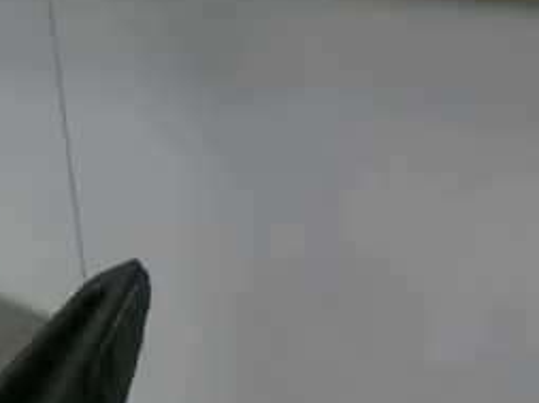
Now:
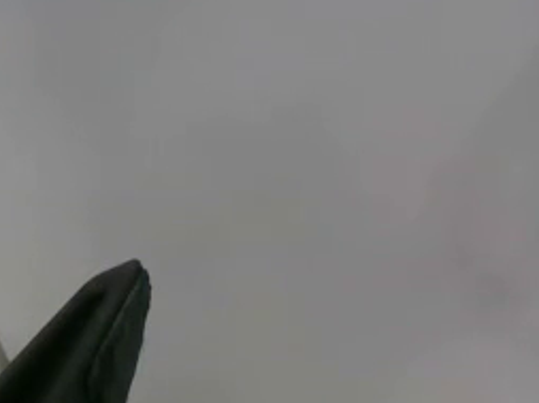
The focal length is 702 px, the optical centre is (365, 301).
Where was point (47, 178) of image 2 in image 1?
[199, 348]
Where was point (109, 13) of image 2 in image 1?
[288, 237]
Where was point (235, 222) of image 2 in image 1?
out of view
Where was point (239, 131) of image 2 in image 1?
[374, 344]
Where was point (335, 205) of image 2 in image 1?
out of view
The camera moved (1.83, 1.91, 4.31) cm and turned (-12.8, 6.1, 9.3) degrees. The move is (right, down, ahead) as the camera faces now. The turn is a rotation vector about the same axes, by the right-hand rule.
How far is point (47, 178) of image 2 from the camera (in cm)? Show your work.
Same point in image 1: (199, 348)
Lens distortion: small
With the camera's turn undone = (199, 348) rotated by (12.8, -6.1, -9.3) degrees = (114, 223)
Shift in x = 114 - 47 = 67 px
Pixels from centre = 114 - 365 = -251 px
Depth = (focal length · move right - pixels from centre · move ahead) / shift = (702 · 1.83 - (-251) · 4.31) / 67 = (1284.66 - (-1081.81)) / 67 = 2366.47 / 67 = 35.3 cm
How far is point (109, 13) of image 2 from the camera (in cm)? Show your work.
Same point in image 1: (288, 237)
Lens distortion: small
With the camera's turn undone = (288, 237) rotated by (12.8, -6.1, -9.3) degrees = (183, 91)
Shift in y = 91 - 13 = 78 px
Pixels from centre = 91 - 301 = -210 px
Depth = (focal length · move down - pixels from centre · move ahead) / shift = (702 · 1.91 - (-210) · 4.31) / 78 = (1340.82 - (-905.1)) / 78 = 2245.92 / 78 = 28.8 cm
